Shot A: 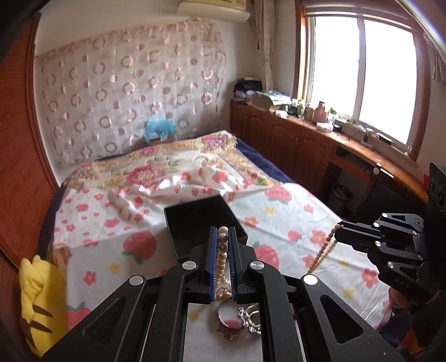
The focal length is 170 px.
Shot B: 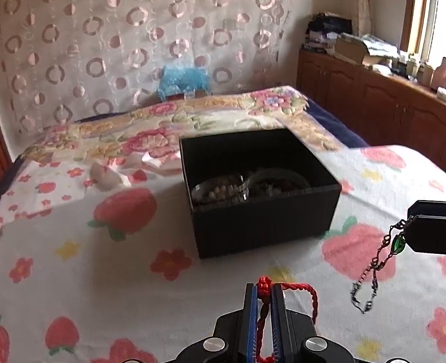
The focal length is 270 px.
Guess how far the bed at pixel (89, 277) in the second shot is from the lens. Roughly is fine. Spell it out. two hundred seven millimetres
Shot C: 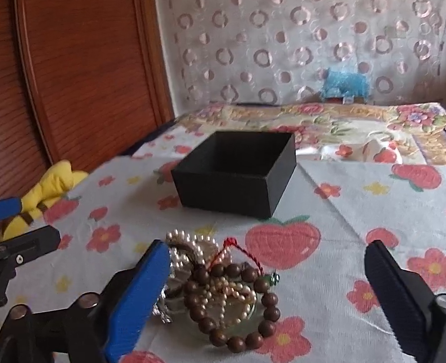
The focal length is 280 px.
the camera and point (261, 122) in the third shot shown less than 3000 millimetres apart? yes
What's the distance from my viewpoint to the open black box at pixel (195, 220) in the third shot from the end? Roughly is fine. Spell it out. three hundred sixty-four millimetres
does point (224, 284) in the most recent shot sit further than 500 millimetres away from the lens no
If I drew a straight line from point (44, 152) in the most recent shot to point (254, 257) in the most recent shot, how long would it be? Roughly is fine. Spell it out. nine hundred thirty-six millimetres
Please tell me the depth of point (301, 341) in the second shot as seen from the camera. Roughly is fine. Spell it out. seventy-two millimetres
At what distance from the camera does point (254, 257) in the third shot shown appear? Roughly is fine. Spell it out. two hundred fifty-five millimetres
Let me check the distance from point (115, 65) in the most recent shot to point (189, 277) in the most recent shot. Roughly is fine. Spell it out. one thousand one hundred sixty-nine millimetres
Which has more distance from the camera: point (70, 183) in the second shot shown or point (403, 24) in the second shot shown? point (403, 24) in the second shot shown
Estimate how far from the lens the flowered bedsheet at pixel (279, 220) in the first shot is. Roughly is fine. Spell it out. three hundred eighty-six millimetres
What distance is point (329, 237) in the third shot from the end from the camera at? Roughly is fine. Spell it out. one hundred forty-five millimetres
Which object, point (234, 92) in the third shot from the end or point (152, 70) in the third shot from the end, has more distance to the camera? point (234, 92) in the third shot from the end
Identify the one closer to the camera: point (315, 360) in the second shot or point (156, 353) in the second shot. point (315, 360) in the second shot
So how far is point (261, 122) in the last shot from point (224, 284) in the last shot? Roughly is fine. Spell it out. one thousand two hundred thirteen millimetres
